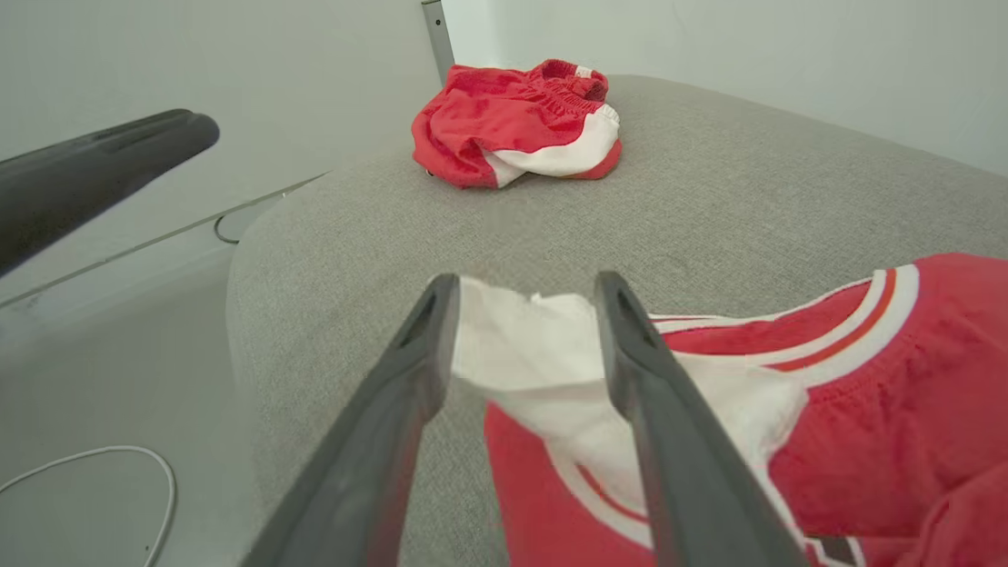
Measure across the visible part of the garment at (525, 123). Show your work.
True size ≈ 17.9 cm
Endpoints: (412, 130), (618, 118)
Apparent size = √((618 - 412)² + (130 - 118)²) = 206 px
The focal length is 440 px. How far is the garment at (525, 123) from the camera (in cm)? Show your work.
Depth = focal length · true size / apparent size = 440 · 17.9 / 206 = 38.2 cm
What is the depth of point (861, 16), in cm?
46.3
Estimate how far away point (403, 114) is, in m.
1.04
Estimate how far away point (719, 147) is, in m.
0.34
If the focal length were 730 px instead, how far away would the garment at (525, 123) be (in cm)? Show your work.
Depth = focal length · true size / apparent size = 730 · 17.9 / 206 = 63.4 cm
